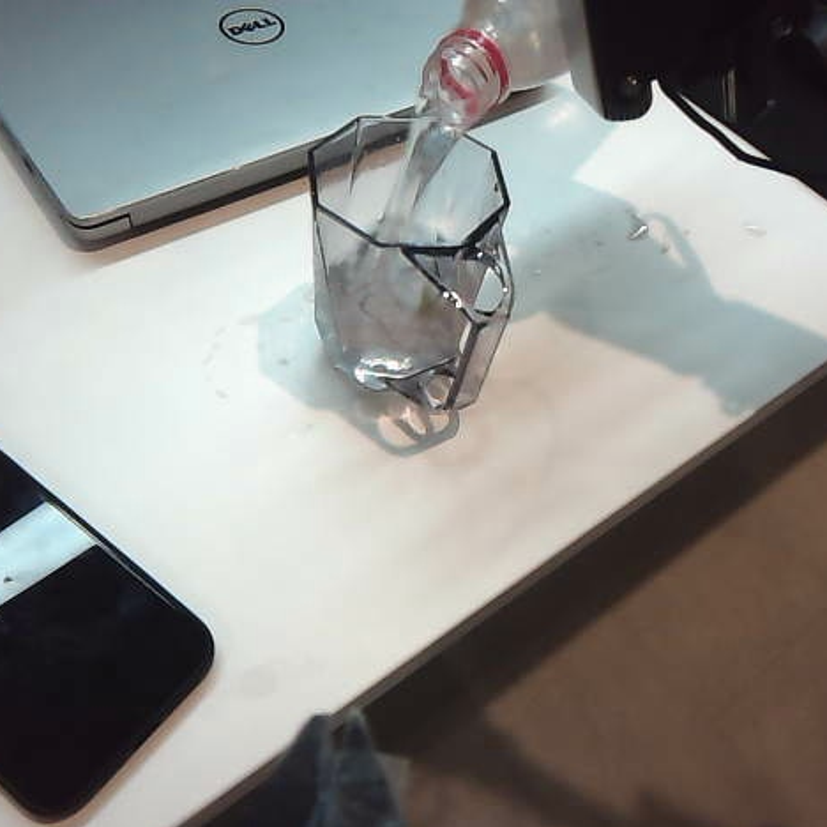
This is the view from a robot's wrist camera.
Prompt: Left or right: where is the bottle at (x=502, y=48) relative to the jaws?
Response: Right

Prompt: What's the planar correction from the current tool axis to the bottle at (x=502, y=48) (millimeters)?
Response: Right by 41 mm; up by 56 mm

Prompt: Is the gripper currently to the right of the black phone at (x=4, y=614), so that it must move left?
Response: Yes

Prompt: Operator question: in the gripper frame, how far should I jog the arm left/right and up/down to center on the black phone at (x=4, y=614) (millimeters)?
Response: Left by 143 mm; down by 125 mm

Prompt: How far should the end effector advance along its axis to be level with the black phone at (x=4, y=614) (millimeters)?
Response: About 160 mm

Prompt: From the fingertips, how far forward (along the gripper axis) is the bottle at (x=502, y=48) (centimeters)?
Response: About 28 cm

